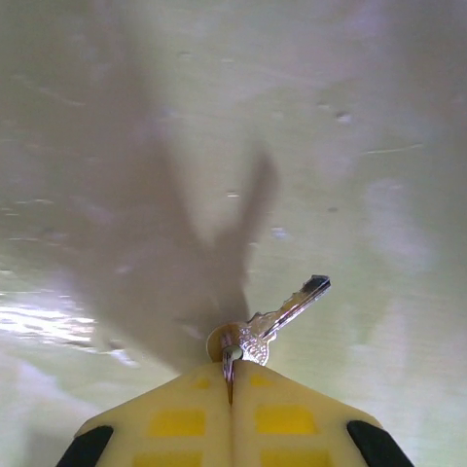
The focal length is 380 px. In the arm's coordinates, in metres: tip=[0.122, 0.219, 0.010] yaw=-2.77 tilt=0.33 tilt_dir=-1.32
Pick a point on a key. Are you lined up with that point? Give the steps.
Key: at (276, 315)
Spot straight below the gripper: (229, 376)
Error right in the image ≈ 0.012 m
Error up in the image ≈ 0.016 m
Image right, in the arm's axes = (cos(yaw), sin(yaw)) = (cos(-2.77), sin(-2.77)) = (-0.932, -0.363)
Image up, in the arm's axes = (-sin(yaw), cos(yaw)) = (0.363, -0.932)
Move = error right × image right + error up × image up = 0.012 × (-0.932, -0.363) + 0.016 × (0.363, -0.932) = (-0.005, -0.019) m
New position = tip + move = (0.122, 0.219) + (-0.005, -0.019) = (0.117, 0.200) m
Length of the move = √((-0.005)² + (-0.019)²) = 0.01965 m
Lined up (within 0.02 m)? 0.01965 < 0.02, so yes
